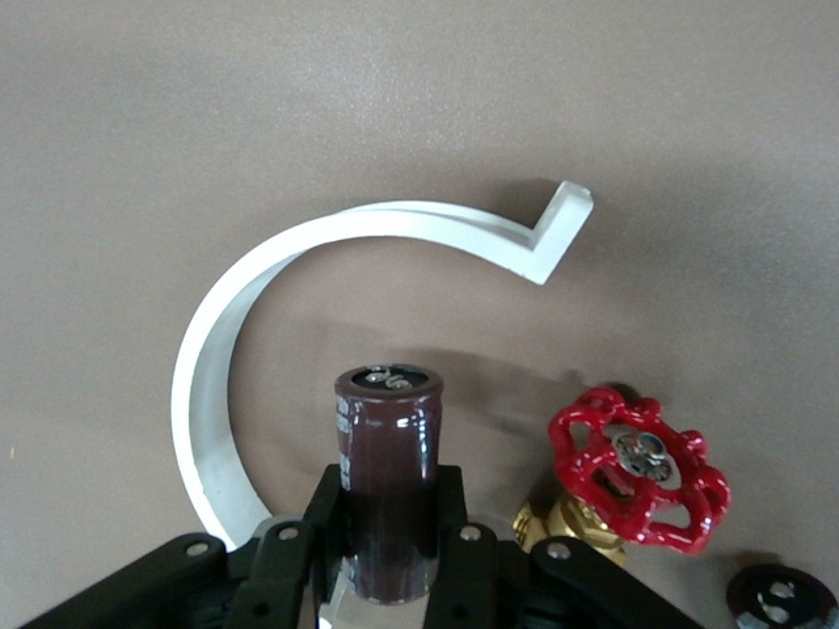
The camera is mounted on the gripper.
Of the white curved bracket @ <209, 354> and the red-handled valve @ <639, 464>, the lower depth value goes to the red-handled valve.
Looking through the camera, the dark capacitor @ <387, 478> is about 13 centimeters away.
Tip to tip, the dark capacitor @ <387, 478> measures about 7 centimeters.
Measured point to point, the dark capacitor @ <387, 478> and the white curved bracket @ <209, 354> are 8 centimeters apart.
